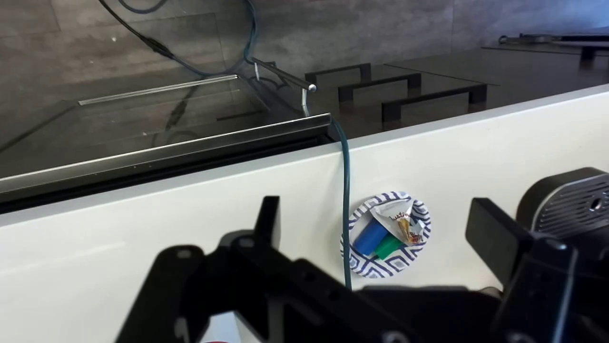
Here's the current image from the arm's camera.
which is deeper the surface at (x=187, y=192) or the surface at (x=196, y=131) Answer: surface at (x=196, y=131)
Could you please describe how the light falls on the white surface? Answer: Bright, with some glare on the left.
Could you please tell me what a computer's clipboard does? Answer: It temporarily holds copied or cut data so that it can be pasted elsewhere.
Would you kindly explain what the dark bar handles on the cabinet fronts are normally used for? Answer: They are normally used for pulling drawers or cabinet doors open.
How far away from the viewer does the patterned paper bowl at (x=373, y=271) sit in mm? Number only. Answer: 555
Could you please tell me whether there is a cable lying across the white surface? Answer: Yes, a dark green cable runs across the white surface.
